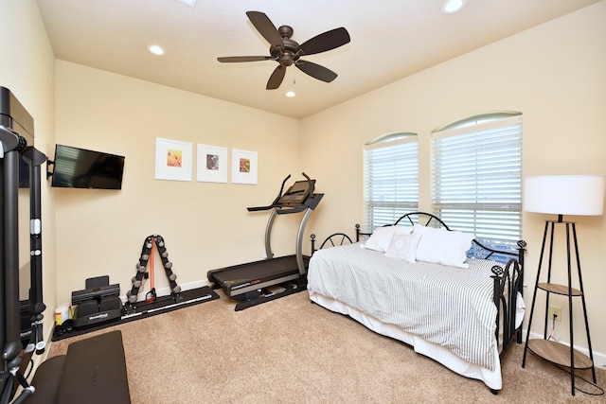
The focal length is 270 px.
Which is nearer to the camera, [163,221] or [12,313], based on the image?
[12,313]

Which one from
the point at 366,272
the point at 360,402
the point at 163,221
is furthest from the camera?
the point at 163,221

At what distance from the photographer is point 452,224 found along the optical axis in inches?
124

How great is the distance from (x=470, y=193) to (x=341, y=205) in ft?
6.19

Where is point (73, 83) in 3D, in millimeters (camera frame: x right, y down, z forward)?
(-2629, -1355, 3053)

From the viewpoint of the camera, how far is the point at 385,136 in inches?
151

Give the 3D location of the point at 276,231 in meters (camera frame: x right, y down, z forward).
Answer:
(-0.47, 0.53, 4.84)

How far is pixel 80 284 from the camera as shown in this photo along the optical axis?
3.13 m

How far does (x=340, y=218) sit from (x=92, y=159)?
3.37 meters

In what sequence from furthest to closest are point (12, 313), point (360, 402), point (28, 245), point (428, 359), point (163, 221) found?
point (163, 221) > point (428, 359) > point (360, 402) > point (28, 245) > point (12, 313)

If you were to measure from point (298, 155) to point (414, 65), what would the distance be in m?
2.58

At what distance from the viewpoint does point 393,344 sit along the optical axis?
2.44 meters

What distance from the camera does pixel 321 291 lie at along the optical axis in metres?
3.13

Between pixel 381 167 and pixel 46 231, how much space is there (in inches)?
153

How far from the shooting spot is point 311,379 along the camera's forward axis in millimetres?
1993

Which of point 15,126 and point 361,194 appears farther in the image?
point 361,194

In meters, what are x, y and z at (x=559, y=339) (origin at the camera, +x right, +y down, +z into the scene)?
(2.24, 1.20, 2.33)

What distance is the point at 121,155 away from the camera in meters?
3.35

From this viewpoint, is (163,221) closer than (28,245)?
No

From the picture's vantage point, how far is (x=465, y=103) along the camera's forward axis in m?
2.90

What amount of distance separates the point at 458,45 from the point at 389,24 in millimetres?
887

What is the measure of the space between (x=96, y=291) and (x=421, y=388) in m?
3.39

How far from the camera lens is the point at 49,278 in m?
2.64
